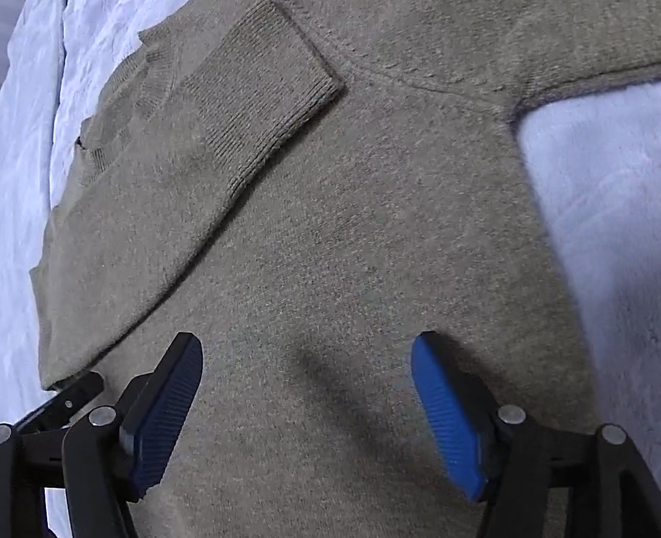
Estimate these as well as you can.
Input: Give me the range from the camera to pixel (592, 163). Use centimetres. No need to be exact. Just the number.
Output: 9
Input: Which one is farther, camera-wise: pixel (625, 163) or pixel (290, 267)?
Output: pixel (290, 267)
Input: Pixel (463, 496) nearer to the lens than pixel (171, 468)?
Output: yes
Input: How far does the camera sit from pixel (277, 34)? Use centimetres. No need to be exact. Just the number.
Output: 16
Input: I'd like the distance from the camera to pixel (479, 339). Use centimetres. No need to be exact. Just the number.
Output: 11
